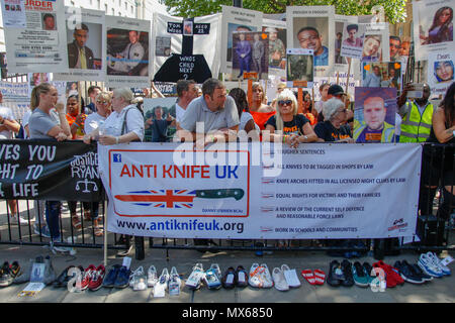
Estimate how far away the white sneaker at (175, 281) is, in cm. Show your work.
Opposite edges: (175, 266), (171, 295)
Real span across the view ≈ 30.0 cm
Apparent span = √((175 − 171)² + (295 − 266)²) = 29 px
Focal length ≈ 360 px
Depth = focal length × real span / apparent span = 360 × 30.0 / 29 = 372.4 cm
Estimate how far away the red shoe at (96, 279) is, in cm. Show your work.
Opposite edges: (101, 264), (93, 291)
Real span across the view ≈ 30.5 cm
Apparent span = √((101 − 93)² + (291 − 264)²) = 28 px
Depth = focal length × real span / apparent span = 360 × 30.5 / 28 = 392.1 cm
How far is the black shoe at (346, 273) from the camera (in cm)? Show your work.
Opposite edges: (346, 259), (348, 286)
Real span across the view ≈ 29.7 cm
Apparent span = √((348 − 346)² + (286 − 259)²) = 27 px
Depth = focal length × real span / apparent span = 360 × 29.7 / 27 = 396.0 cm
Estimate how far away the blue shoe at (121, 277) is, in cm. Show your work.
Opposite edges: (124, 265), (120, 288)
Real span across the view ≈ 24.8 cm
Apparent span = √((124 − 120)² + (288 − 265)²) = 23 px
Depth = focal length × real span / apparent span = 360 × 24.8 / 23 = 388.2 cm
